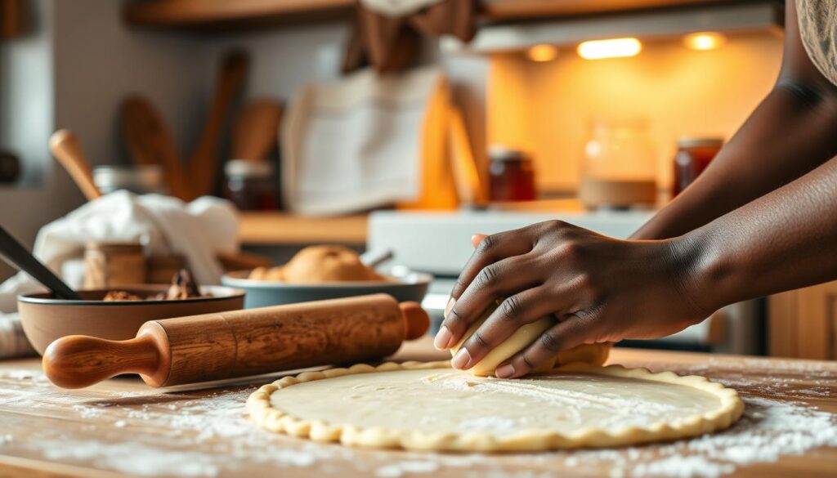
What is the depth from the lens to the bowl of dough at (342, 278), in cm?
108.8
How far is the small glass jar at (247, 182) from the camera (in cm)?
269.7
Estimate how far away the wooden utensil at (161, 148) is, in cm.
284.6
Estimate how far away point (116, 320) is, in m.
0.86
